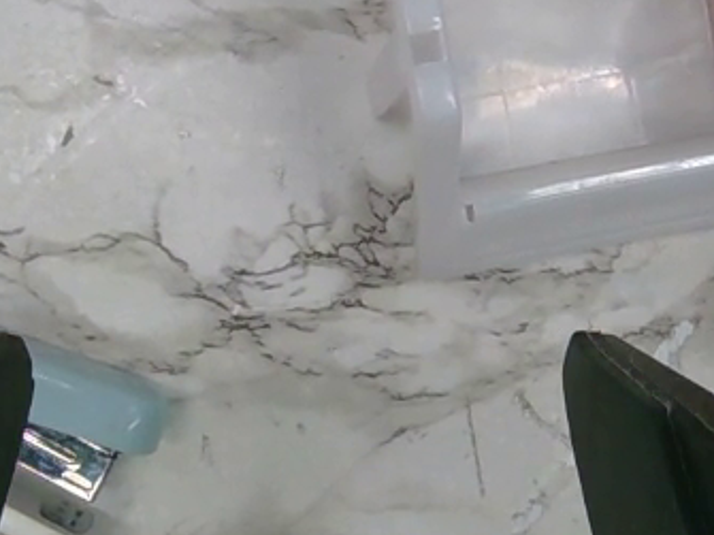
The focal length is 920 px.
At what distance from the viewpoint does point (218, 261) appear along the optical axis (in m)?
0.28

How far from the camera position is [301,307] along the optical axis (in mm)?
284

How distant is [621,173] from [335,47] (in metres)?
0.09

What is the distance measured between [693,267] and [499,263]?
3.26 inches

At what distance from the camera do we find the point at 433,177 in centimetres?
21.8

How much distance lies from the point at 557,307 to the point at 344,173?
79 millimetres

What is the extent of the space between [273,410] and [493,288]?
0.255 feet

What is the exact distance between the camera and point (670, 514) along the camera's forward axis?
10.6 cm

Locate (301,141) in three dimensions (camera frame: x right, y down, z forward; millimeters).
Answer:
(-17, -38, 281)

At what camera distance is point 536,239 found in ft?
0.81

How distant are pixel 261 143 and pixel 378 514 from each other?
12.0cm

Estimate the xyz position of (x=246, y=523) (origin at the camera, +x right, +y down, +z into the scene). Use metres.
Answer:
(-0.034, 0.079, 0.286)

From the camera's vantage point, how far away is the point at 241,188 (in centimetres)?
28.0

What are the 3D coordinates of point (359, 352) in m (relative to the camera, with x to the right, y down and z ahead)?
(0.001, 0.026, 0.286)

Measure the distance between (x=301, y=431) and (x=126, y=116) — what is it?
0.360 feet

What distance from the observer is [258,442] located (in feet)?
0.94

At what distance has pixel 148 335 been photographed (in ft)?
0.92

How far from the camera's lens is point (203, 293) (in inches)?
11.07
